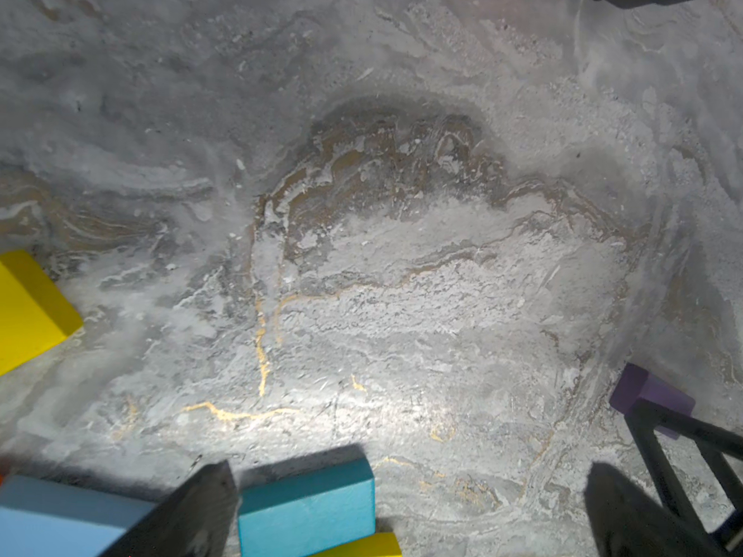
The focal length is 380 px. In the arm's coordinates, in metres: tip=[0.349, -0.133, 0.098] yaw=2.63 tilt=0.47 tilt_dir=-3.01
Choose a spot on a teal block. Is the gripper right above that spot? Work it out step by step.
Teal block: at (308, 514)
Going straight down, the gripper lands at: (340, 357)
Error right in the picture ≈ -0.019 m
Error up in the picture ≈ -0.062 m
Picture right, in the arm's axes = (cos(yaw), sin(yaw)) = (cos(2.63), sin(2.63)) = (-0.872, 0.490)
Picture up, in the arm's axes = (-sin(yaw), cos(yaw)) = (-0.490, -0.872)
Move = error right × picture right + error up × picture up = -0.019 × (-0.872, 0.490) + (-0.062) × (-0.490, -0.872) = (0.047, 0.045) m
Goal = tip + move = (0.349, -0.133) + (0.047, 0.045) = (0.396, -0.088) m
Distance to move = √(0.047² + 0.045²) = 0.065 m
Lined up (within 0.02 m)? 0.065 ≥ 0.02, so no
